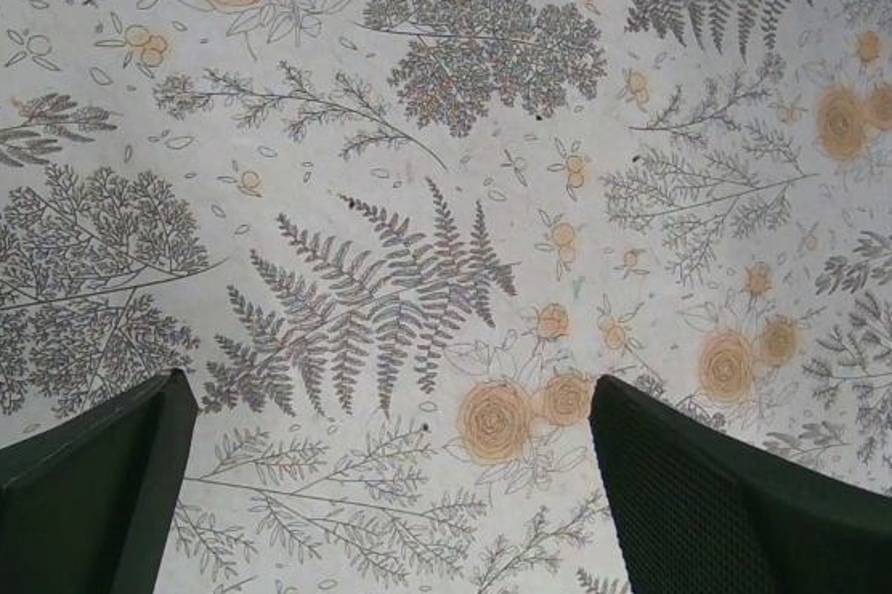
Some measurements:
Say how far the tool tip is from the floral cloth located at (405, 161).
Answer:
0.187 m
